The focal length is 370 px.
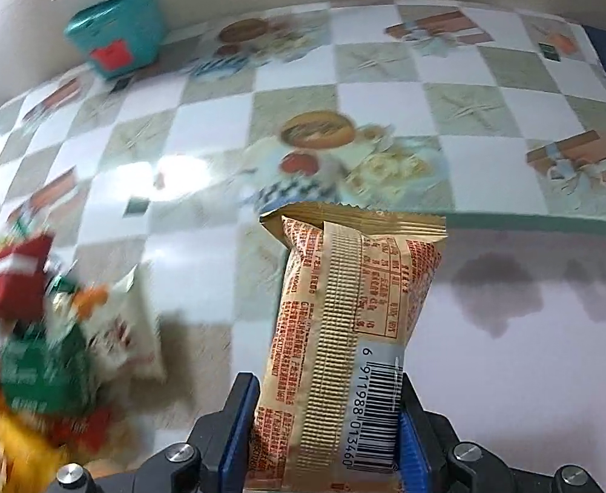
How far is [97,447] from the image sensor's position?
0.168m

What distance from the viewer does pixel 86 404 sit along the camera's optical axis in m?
0.164

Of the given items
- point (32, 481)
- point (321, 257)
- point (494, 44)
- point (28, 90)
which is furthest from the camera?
point (28, 90)

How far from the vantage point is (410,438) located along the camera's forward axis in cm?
7.5

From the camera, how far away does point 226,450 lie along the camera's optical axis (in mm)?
72

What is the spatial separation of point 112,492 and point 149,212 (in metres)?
0.207

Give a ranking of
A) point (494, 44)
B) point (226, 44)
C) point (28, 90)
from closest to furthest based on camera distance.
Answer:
point (494, 44), point (226, 44), point (28, 90)

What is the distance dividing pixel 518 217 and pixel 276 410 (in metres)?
0.157

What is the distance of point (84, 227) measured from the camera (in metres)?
0.246

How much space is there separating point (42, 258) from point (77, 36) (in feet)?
0.757

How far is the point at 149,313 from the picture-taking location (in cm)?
18.5

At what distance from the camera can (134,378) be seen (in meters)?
0.191

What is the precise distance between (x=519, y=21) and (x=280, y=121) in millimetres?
279

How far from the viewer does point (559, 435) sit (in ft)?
0.466

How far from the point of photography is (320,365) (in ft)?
0.291

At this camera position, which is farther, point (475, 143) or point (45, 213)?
point (45, 213)

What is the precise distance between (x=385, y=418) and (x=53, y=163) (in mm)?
353

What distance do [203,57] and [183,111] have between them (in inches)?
3.13

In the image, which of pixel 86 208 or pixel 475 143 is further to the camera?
pixel 86 208

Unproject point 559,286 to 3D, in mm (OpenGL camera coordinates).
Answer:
(148, -19, -178)

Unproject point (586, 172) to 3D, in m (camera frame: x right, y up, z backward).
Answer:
(0.204, 0.060, -0.210)

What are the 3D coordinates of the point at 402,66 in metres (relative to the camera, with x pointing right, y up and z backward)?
(0.079, 0.149, -0.273)

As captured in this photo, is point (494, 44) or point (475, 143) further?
point (494, 44)
